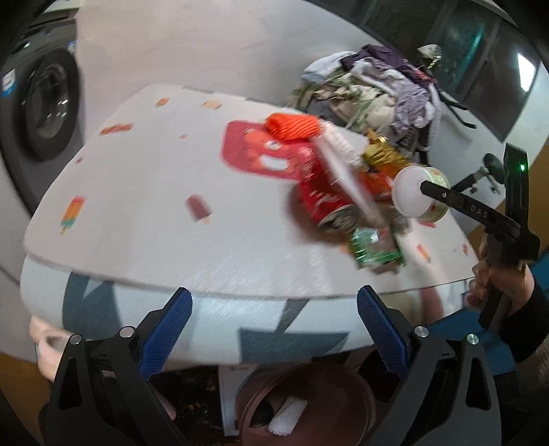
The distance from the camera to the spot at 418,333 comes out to 6.2 cm.
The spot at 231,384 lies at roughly 44.6 cm from the camera.
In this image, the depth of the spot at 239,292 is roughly 19.0 cm.
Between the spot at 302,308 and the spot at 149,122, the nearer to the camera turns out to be the spot at 302,308.
